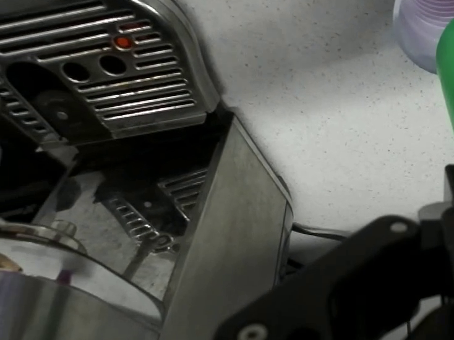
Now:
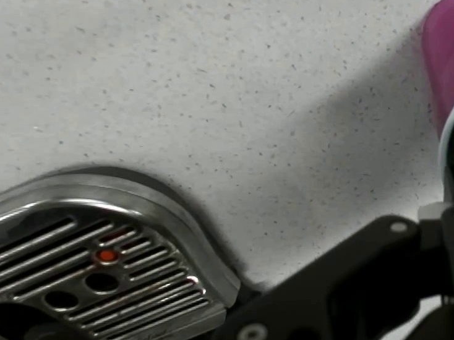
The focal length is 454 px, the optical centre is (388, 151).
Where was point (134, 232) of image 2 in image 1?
[149, 27]
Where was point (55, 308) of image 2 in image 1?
[69, 78]
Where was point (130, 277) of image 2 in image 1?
[137, 66]
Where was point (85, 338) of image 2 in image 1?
[87, 110]
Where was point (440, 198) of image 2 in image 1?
[391, 69]
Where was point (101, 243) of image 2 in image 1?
[120, 29]
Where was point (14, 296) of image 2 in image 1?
[38, 58]
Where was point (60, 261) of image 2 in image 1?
[84, 36]
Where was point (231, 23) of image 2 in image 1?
out of view
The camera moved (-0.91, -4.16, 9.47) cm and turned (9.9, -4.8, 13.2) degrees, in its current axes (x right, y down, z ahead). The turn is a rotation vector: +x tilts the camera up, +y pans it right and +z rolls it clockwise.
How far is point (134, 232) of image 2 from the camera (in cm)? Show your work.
Match in image 1: (149, 27)
Lens distortion: small
Without the rotation = (149, 27) rotated by (-9.9, 4.8, -13.2) degrees = (188, 160)
Disparity in y = 160 − 232 = -72 px
Pixels from centre = 160 − 151 = 9 px
Depth = (focal length × move down − pixels from centre × move ahead) / disparity = (454 × (-4.16) − 9 × 9.47) / (-72) = (-1888.64 − 85.23) / (-72) = -1973.87 / (-72) = 27.4 cm
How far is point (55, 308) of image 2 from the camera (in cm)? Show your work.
Match in image 1: (69, 78)
Lens distortion: small
Without the rotation = (69, 78) rotated by (-9.9, 4.8, -13.2) degrees = (123, 225)
Disparity in y = 225 − 308 = -83 px
Pixels from centre = 225 − 151 = 74 px
Depth = (focal length × move down − pixels from centre × move ahead) / disparity = (454 × (-4.16) − 74 × 9.47) / (-83) = (-1888.64 − 700.78) / (-83) = -2589.42 / (-83) = 31.2 cm
